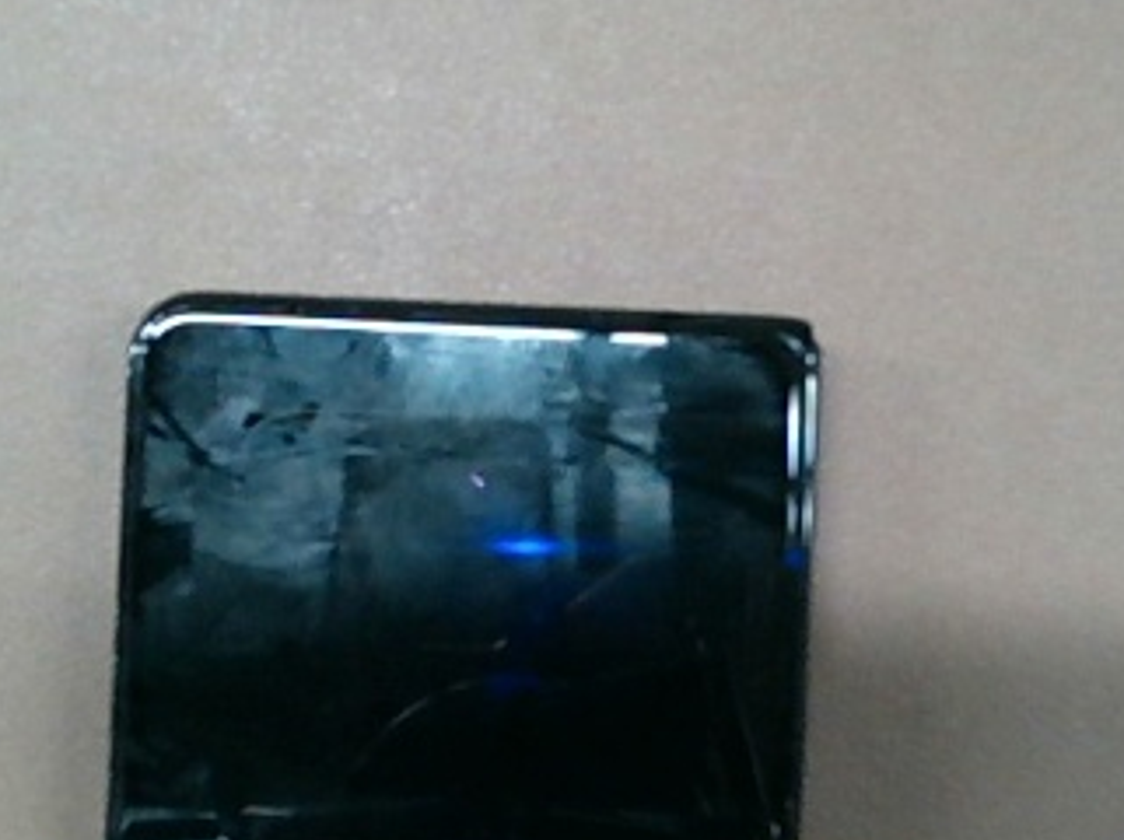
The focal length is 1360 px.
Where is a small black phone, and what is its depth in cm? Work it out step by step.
Location: (456, 701)
Opposite edges: (112, 781), (798, 810)
Size in pixels = sqrt((798 - 112)^2 + (810 - 781)^2) = 687 px
True size ≈ 7.0 cm
Distance = focal length * true size / size in pixels = 1360 * 7.0 / 687 = 13.9 cm
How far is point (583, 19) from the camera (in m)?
0.15
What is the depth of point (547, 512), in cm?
13.9
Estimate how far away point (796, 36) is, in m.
0.15
